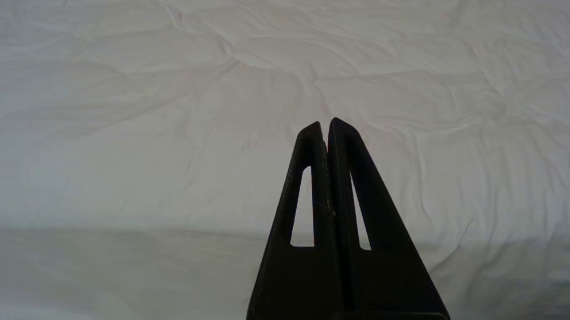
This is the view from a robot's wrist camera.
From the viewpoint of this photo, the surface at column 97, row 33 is 749 mm away.
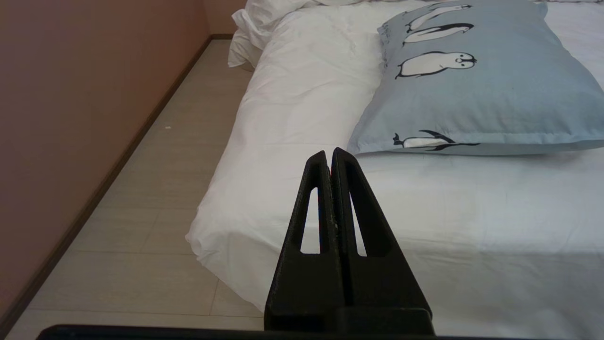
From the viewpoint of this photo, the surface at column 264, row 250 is 459 mm away.
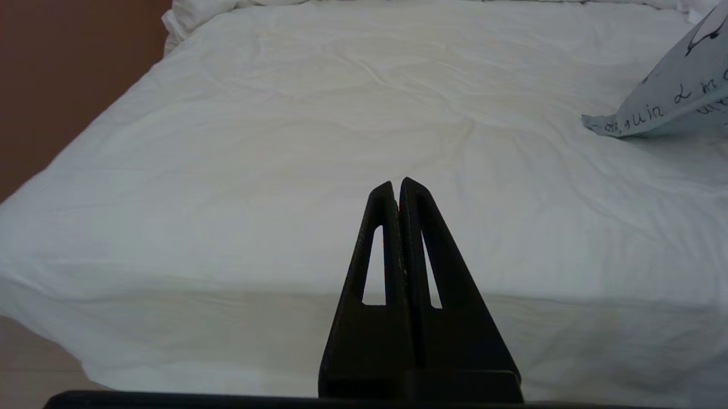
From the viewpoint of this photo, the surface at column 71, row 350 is 549 mm away.
